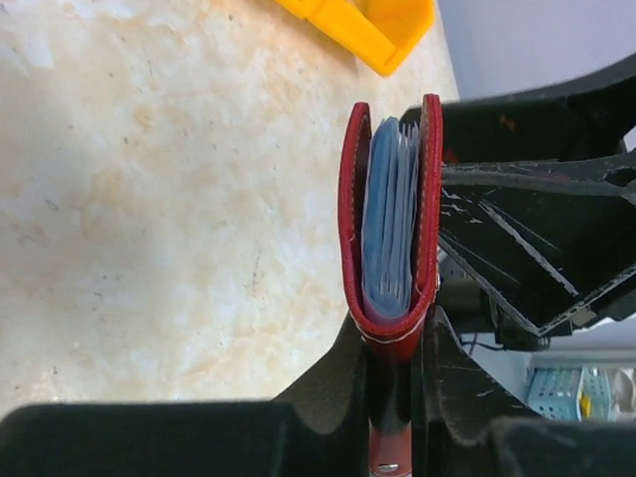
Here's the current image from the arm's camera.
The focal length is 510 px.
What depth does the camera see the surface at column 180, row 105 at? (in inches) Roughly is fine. Estimated at 13 inches.
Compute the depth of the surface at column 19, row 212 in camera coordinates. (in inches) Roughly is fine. Its depth is about 10 inches.
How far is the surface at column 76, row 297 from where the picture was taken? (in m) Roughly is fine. I'd say 0.26 metres.
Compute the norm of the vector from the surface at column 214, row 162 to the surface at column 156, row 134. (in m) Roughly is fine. About 0.04 metres apart.
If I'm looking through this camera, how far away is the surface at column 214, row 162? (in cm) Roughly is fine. It's 34 centimetres away.
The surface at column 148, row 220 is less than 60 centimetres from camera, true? Yes
